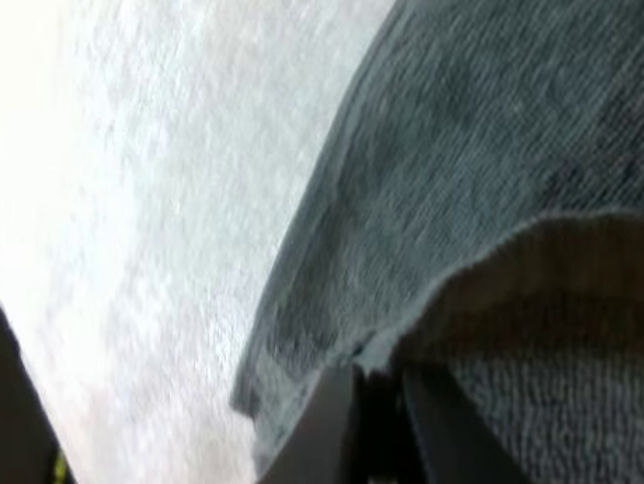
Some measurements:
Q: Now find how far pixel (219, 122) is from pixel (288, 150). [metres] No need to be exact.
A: 0.05 metres.
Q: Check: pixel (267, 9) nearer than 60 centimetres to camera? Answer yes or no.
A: Yes.
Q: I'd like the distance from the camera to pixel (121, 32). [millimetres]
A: 345 millimetres.
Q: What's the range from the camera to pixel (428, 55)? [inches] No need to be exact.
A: 8 inches.
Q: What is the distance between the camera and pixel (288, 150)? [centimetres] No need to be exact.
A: 26 centimetres.
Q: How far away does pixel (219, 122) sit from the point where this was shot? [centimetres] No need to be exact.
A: 30 centimetres.
